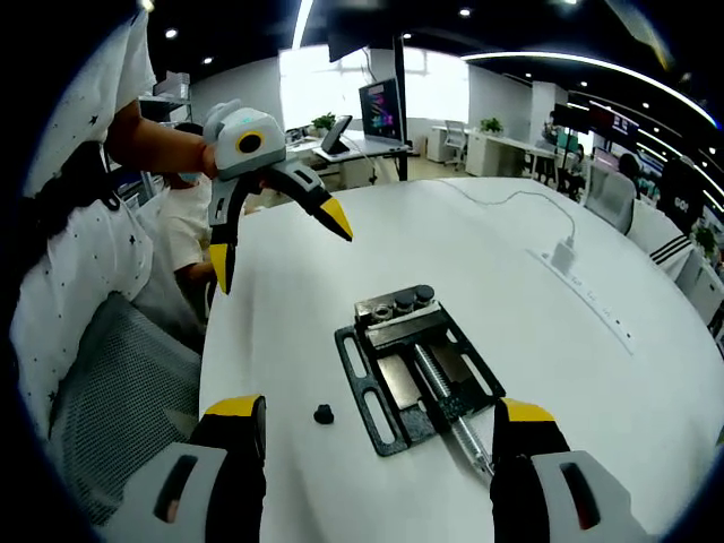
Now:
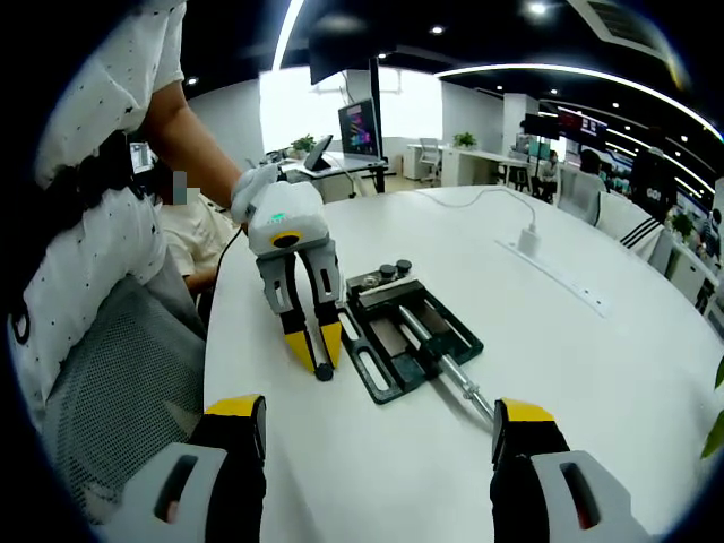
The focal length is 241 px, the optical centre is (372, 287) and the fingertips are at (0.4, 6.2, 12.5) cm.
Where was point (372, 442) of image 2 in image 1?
[370, 497]
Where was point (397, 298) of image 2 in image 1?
[413, 335]
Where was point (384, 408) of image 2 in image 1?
[386, 462]
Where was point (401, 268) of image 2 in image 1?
[420, 297]
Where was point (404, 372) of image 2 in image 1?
[412, 430]
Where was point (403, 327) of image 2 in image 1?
[417, 370]
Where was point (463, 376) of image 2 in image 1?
[477, 443]
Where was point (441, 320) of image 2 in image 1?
[462, 363]
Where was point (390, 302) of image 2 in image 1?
[405, 340]
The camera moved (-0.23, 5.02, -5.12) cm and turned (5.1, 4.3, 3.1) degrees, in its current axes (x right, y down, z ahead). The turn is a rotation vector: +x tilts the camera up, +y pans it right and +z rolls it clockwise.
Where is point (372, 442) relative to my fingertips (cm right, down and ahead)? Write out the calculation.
Same point in image 1: (370, 497)
Lens distortion: too large to triangulate
Estimated depth ≈ 17.8 cm
Right of the camera ≈ 0.0 cm
Down from the camera ≈ 13.5 cm
Offset = (right, down, depth) - fingertips = (0.0, 13.5, 17.8) - (0.4, 6.2, 12.5) = (-0.4, 7.3, 5.3) cm
Between the fingers? no
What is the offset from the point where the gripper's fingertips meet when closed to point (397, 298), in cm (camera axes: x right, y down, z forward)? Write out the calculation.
Same point in image 1: (413, 335)
Lens distortion: small
Without the rotation = (413, 335) rotated by (-5.1, -4.3, -3.1) degrees = (398, 355)
Shift in y = 355 - 298 = 57 px
Pixels from centre = 355 - 287 = 68 px
Depth = (focal length · move down - pixels from centre · move ahead) / shift = (241 · 5.02 - 68 · (-5.12)) / 57 = (1209.82 - (-348.16)) / 57 = 1557.98 / 57 = 27.3 cm
Right of the camera = (x - centre x) · depth / focal length = (397 - 372) · 27.3 / 241 = 2.8 cm
Down from the camera = (y - centre y) · depth / focal length = (298 - 287) · 27.3 / 241 = 1.2 cm
Offset = (right, down, depth) - fingertips = (2.8, 1.2, 27.3) - (0.4, 6.2, 12.5) = (2.4, -5.0, 14.8) cm
Between the fingers? no
